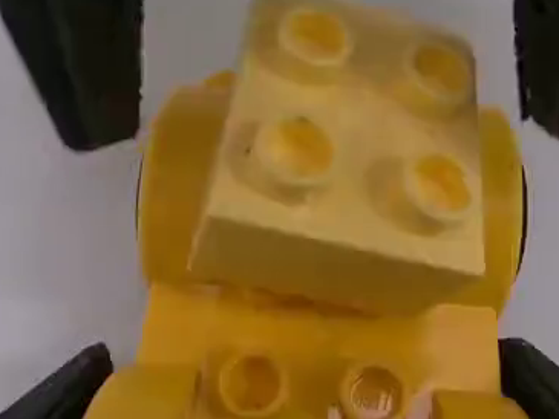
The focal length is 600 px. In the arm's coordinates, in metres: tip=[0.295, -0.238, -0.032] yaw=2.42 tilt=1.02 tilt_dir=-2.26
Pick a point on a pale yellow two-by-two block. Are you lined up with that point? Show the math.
Pale yellow two-by-two block: pixel (337, 155)
Where the gripper would land if it went straight down: (305, 375)
Error right in the image ≈ 0.007 m
Error up in the image ≈ 0.015 m
Image right, in the arm's axes = (cos(yaw), sin(yaw)) = (cos(2.42), sin(2.42)) = (-0.751, 0.661)
Image up, in the arm's axes = (-sin(yaw), cos(yaw)) = (-0.661, -0.751)
Move = error right × image right + error up × image up = 0.007 × (-0.751, 0.661) + 0.015 × (-0.661, -0.751) = (-0.015, -0.007) m
Target = tip + move = (0.295, -0.238) + (-0.015, -0.007) = (0.280, -0.245) m
Length of the move = √((-0.015)² + (-0.007)²) = 0.017 m
Lined up (within 0.02 m)? 0.017 < 0.02, so yes
